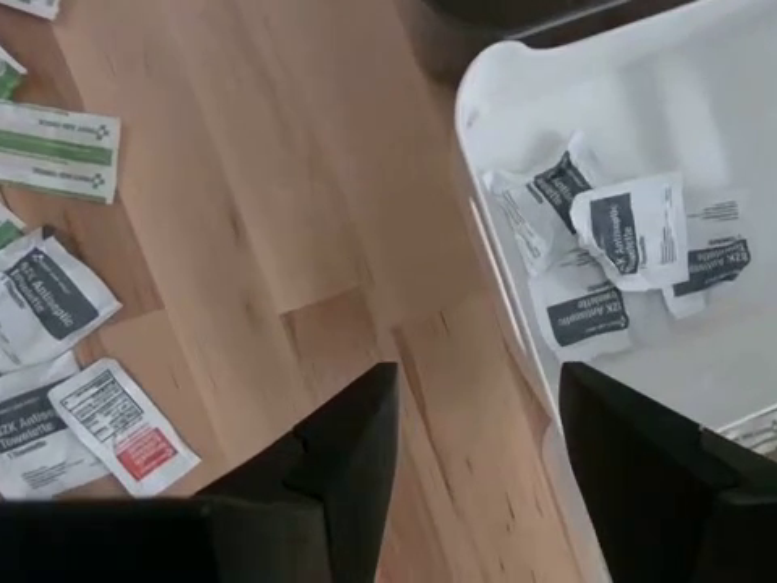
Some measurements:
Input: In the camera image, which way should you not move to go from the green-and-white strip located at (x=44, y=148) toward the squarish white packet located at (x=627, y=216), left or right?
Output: left
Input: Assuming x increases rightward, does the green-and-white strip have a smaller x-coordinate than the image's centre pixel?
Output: yes
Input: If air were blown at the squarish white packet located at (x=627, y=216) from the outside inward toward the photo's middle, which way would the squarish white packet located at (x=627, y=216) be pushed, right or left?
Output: left
